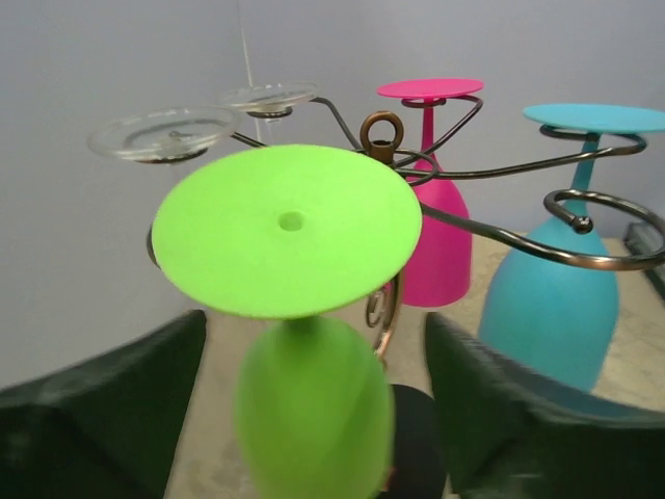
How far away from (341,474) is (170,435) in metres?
0.068

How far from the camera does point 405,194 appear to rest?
0.122 meters

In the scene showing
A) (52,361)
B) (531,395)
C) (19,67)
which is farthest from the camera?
(52,361)

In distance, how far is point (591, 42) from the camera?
0.631 meters

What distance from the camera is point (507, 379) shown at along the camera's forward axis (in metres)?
0.085

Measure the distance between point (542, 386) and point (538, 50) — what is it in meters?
0.737

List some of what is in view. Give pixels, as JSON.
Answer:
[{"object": "green glass", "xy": [313, 412]}, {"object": "rack", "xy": [379, 133]}]

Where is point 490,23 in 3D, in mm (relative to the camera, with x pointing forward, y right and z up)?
(653, 250, 375)

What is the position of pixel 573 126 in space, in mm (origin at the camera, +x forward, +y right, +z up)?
(187, 110, 59)

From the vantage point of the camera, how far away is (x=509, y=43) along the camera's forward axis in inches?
26.05

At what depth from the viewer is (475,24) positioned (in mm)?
660

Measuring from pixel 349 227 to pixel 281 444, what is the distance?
3.35 inches

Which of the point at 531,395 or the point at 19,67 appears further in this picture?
the point at 19,67

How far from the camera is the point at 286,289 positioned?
0.101 m

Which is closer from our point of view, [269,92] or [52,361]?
[269,92]

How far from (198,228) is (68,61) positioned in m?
0.441

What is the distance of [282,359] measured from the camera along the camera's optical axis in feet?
0.490

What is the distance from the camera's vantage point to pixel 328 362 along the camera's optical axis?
15.0cm
